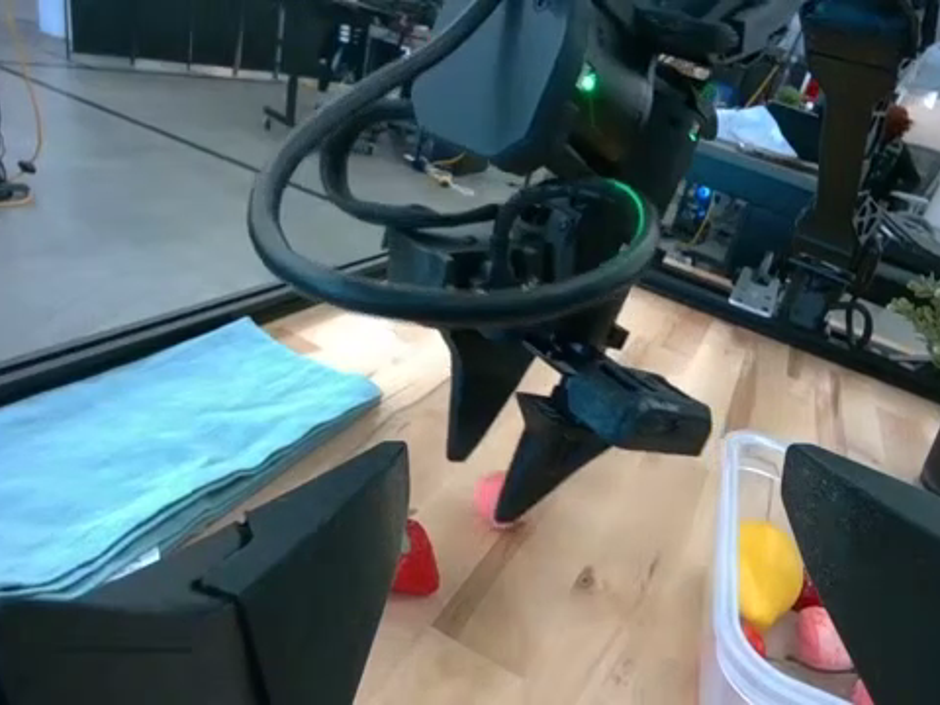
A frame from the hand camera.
Q1. If the robot picked up the container at pixel 743,678, would it need to carry it left or right to reach the teal cloth at pixel 77,478?
A. left B. right
A1. A.

Q2. Would a person carrying the red strawberry at pixel 416,580 over to the container at pixel 743,678 have to move it toward the right or the left side of the photo?
A. left B. right
A2. B.

Q3. For a robot that picked up the red strawberry at pixel 416,580, which way would it carry it to reach the fruit at pixel 768,561, left or right in the frame?
A. left B. right
A3. B.

Q4. As seen in the frame, should the teal cloth at pixel 77,478 be carried up or down to reach the container at pixel 743,678?
A. down B. up
A4. A.

